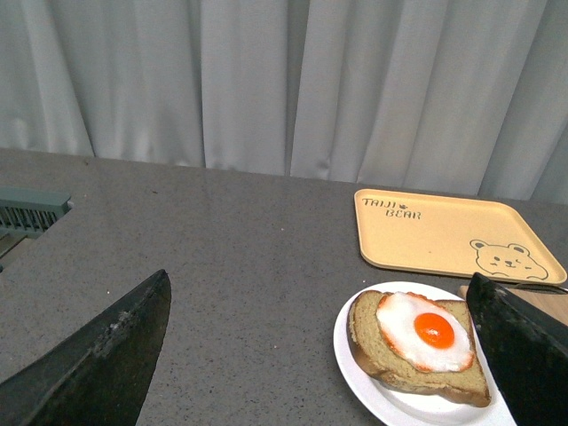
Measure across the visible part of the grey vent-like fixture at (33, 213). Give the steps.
Real span ~ 9.0 cm
Edge pixels: (30, 237), (36, 191)
Apparent span = sqrt((36 - 30)**2 + (237 - 191)**2) = 46 px
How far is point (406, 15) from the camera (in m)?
0.558
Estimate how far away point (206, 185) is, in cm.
71.5
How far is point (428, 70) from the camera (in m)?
0.602
